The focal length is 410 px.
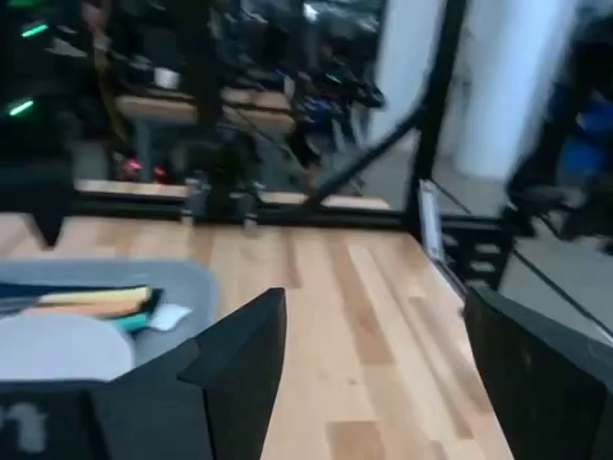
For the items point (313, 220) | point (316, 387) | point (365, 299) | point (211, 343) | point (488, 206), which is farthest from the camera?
point (488, 206)

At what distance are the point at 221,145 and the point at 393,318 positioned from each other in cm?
37.6

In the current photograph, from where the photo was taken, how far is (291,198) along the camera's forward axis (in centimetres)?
90.1

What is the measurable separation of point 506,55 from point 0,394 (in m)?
4.643

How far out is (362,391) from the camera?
15.92 inches

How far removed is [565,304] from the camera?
7.232ft

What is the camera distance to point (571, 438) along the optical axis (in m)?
0.062

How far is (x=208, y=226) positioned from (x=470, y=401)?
1.637ft

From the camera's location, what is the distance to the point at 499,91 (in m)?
4.012

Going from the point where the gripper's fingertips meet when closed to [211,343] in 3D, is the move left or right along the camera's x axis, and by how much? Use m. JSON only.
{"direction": "left", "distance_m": 0.036}

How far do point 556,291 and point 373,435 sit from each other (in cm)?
245.7

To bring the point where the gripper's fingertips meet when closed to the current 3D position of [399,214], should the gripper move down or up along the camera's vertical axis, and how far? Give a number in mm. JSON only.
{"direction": "up", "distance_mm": 53}

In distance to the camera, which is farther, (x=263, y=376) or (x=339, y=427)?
(x=339, y=427)

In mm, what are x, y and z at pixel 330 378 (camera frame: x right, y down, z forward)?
(25, 151, 416)

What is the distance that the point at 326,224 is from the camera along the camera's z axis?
2.560 ft

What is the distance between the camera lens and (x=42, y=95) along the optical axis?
35.5 centimetres

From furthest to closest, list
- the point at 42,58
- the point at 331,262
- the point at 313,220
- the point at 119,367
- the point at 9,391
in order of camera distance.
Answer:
the point at 313,220 > the point at 331,262 > the point at 42,58 > the point at 119,367 > the point at 9,391

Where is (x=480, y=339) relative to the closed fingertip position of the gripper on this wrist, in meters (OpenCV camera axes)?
(0.021, 0.005, -0.015)

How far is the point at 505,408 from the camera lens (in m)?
0.082

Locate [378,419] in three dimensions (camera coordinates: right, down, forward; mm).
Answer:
(67, 174, 372)

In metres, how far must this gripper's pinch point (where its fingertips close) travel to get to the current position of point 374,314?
0.434

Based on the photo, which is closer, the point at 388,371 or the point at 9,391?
the point at 9,391

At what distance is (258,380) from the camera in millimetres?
82

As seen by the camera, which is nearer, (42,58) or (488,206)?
(42,58)

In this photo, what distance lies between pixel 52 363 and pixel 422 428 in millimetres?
312

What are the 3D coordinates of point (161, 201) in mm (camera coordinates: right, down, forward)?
(-259, -51, 770)

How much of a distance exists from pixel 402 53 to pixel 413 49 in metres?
0.096
